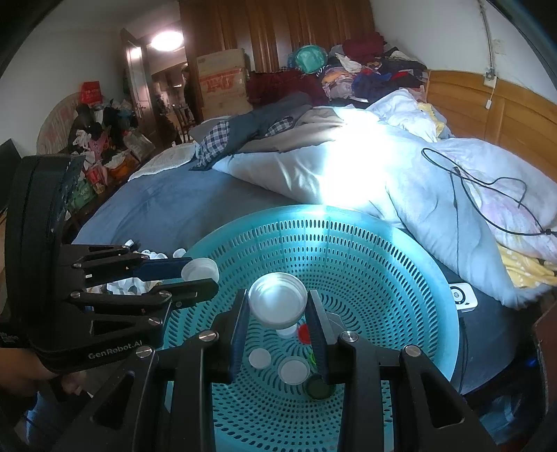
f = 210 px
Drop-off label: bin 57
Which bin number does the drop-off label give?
Bin 57
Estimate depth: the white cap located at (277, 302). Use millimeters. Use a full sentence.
The estimated depth of the white cap located at (277, 302) from the camera is 113 millimetres.
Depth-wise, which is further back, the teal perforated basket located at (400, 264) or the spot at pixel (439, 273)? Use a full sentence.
Between the spot at pixel (439, 273) and the teal perforated basket located at (400, 264), the one that lies farther from the camera is the teal perforated basket located at (400, 264).
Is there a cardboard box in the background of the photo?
Yes, a brown cardboard box is in the background.
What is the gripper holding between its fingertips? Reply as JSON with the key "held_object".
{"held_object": "round white cap"}
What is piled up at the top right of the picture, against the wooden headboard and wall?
A heap of clothes
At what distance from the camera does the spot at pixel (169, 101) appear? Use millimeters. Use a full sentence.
The spot at pixel (169, 101) lies at roughly 2425 millimetres from the camera.
